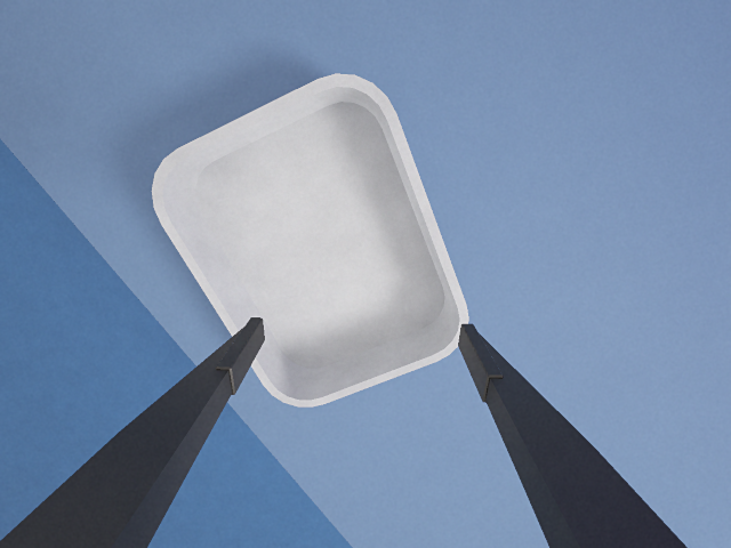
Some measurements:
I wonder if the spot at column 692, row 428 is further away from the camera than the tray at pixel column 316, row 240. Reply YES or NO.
YES
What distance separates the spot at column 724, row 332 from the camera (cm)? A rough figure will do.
31
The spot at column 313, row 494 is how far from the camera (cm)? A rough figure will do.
37
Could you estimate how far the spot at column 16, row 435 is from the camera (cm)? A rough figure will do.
128
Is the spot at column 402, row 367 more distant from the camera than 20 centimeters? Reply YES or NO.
YES
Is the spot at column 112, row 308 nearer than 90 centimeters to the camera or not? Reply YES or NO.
NO
